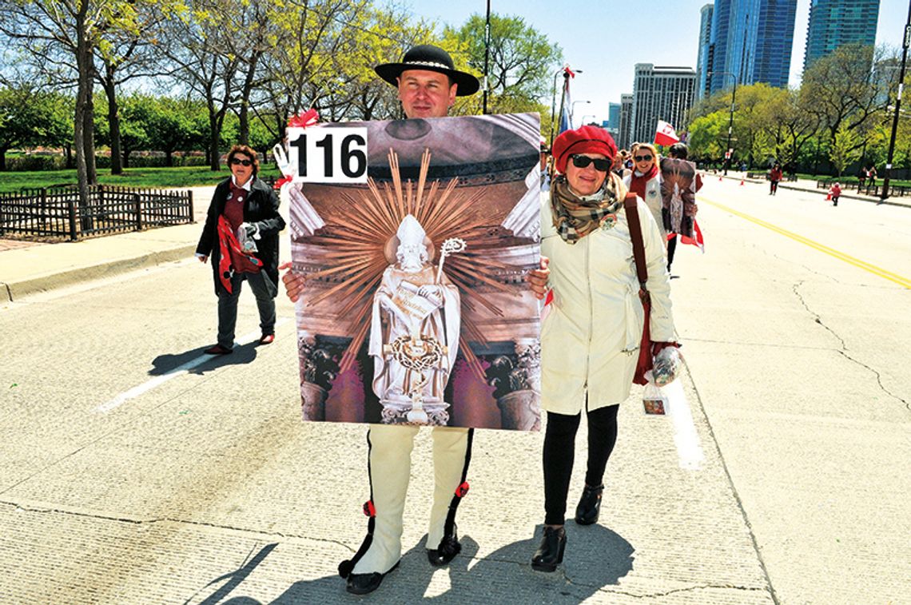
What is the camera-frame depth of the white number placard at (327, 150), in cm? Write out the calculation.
Opposite edges: (287, 153), (367, 153)
Real size parallel to the image plane ≈ 30.7 cm
Size in the image = 367 − 287 = 80 px
Focal length ≈ 740 px
Distance = focal length × real size / size in the image = 740 × 30.7 / 80 = 284.0 cm
